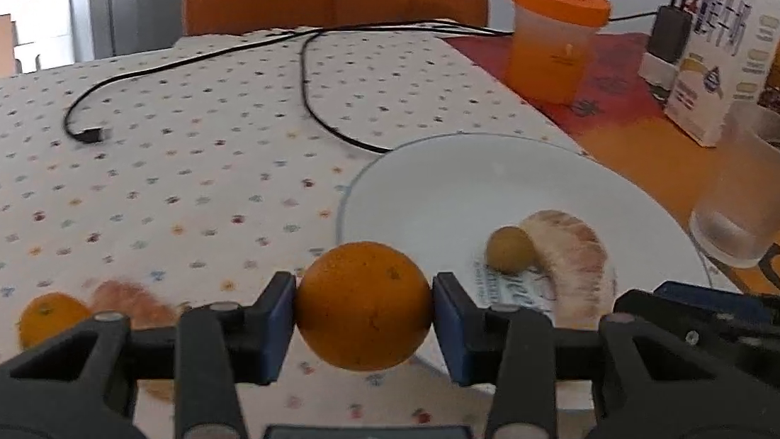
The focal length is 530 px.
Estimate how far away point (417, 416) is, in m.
0.21
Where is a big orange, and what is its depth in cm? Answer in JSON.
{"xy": [363, 301], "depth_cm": 12.8}
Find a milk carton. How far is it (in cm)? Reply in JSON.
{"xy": [745, 0], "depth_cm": 38.4}
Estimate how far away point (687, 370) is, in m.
0.07
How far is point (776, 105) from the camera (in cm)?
53.3
